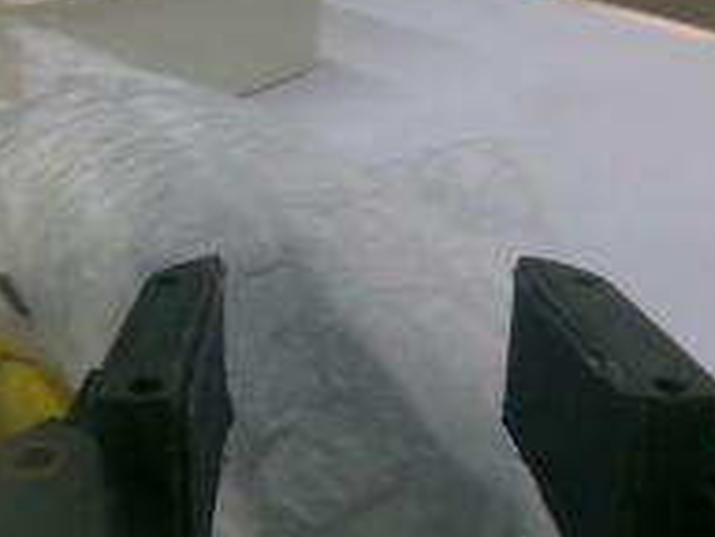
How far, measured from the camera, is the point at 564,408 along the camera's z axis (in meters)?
0.088

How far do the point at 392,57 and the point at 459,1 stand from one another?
0.105 metres

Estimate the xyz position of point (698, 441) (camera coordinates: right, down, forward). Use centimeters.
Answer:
(3.0, 1.5, 7.4)

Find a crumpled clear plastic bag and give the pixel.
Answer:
(255, 289)

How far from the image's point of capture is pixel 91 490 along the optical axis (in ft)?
0.203

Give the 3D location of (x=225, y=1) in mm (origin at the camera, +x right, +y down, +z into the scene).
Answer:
(-64, -129, 388)

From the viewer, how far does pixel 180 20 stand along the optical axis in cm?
37.3

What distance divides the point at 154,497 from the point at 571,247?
0.267 m

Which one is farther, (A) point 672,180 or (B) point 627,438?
(A) point 672,180

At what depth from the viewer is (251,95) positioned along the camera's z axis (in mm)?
433

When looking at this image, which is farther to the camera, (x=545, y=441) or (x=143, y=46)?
(x=143, y=46)

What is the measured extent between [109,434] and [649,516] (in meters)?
0.050

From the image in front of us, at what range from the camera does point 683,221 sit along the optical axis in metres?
0.334

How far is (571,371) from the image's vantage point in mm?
86

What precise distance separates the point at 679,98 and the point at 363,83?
0.164 metres

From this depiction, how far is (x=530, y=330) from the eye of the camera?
96 mm

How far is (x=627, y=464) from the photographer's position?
0.246 feet

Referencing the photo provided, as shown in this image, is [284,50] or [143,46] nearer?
[143,46]
